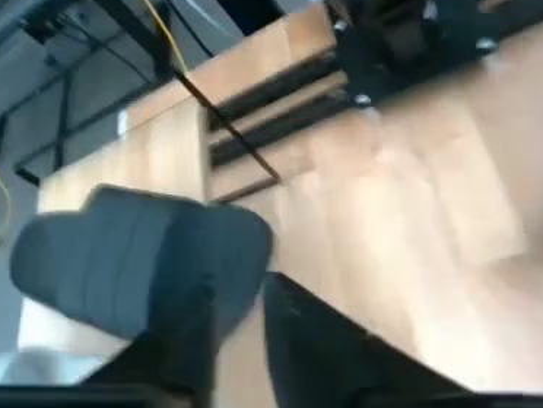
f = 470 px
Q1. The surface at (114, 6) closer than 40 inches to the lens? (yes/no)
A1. No.

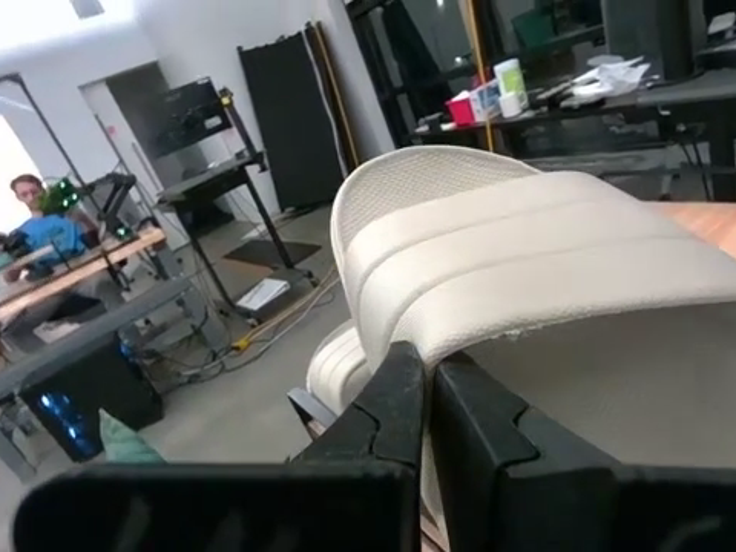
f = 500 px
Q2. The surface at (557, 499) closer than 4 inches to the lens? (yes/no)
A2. Yes.

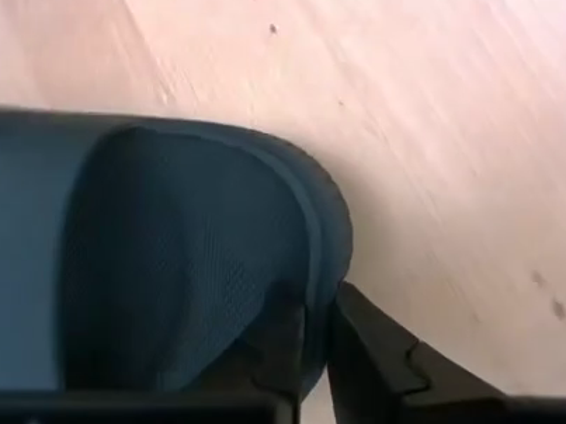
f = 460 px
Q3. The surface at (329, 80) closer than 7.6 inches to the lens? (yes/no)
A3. Yes.

